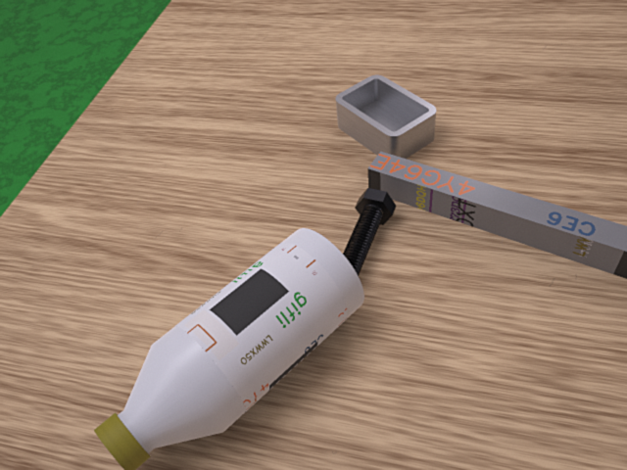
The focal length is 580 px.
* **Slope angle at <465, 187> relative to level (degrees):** 0°
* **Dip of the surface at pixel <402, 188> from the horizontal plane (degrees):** 90°
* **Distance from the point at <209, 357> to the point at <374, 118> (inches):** 11.1 inches
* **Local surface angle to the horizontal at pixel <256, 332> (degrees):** 33°
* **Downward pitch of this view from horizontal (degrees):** 48°
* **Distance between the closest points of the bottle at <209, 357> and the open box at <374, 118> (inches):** 5.1 inches
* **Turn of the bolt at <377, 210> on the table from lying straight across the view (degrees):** 69°
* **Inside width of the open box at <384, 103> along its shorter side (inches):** 1.6 inches
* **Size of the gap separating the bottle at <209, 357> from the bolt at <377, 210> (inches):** 0.3 inches
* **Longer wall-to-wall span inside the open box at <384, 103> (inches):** 2.6 inches
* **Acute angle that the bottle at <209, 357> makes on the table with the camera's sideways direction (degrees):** 44°
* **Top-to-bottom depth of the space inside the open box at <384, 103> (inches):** 0.9 inches
